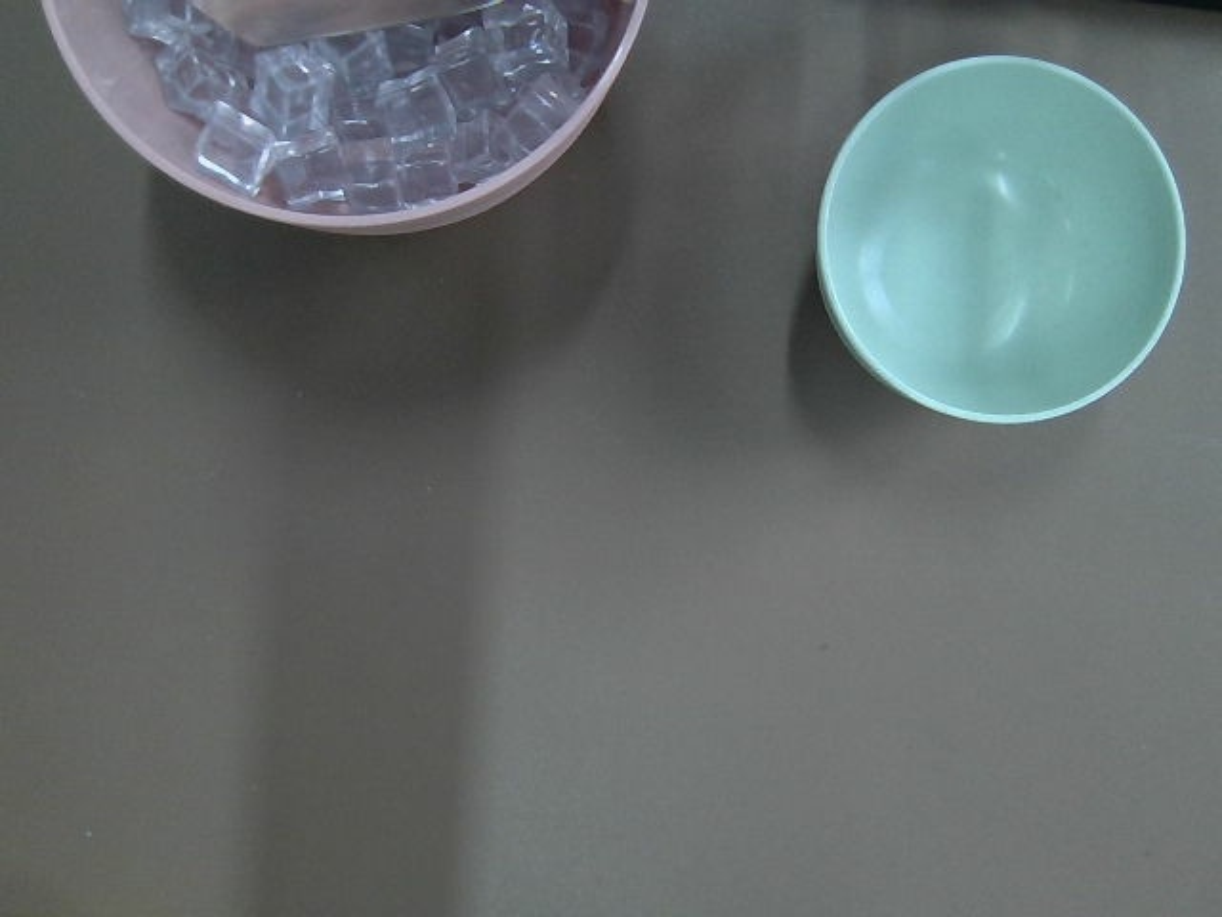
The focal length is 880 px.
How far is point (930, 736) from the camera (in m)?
0.373
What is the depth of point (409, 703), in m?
0.368
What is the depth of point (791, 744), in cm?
37.1
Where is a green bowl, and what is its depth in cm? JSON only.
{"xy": [1003, 214], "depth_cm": 36.9}
